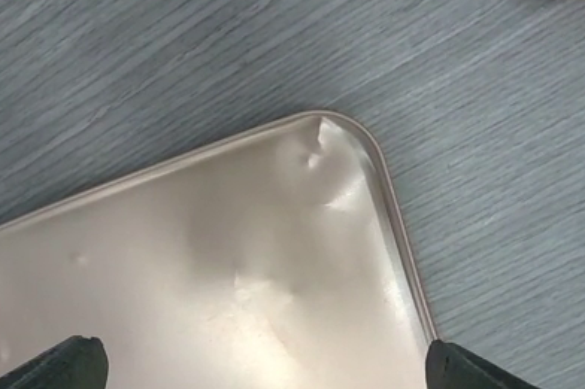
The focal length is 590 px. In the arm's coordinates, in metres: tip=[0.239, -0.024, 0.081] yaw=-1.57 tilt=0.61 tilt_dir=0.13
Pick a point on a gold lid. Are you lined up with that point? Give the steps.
Gold lid: at (202, 276)
Where the gripper would land if it went straight down: (283, 279)
Gap right in the picture ≈ -0.030 m
Gap up in the picture ≈ 0.000 m
Picture right, in the arm's axes = (cos(yaw), sin(yaw)) = (cos(-1.57), sin(-1.57)) = (0.001, -1.000)
Picture up, in the arm's axes = (-sin(yaw), cos(yaw)) = (1.000, 0.001)
Move = gap right × picture right + gap up × picture up = -0.030 × (0.001, -1.000) + 0.000 × (1.000, 0.001) = (0.000, 0.030) m
Goal = tip + move = (0.239, -0.024) + (0.000, 0.030) = (0.239, 0.006) m
Length of the move = √(0.000² + 0.030²) = 0.030 m
Lined up (within 0.02 m)? 0.030 ≥ 0.02, so no
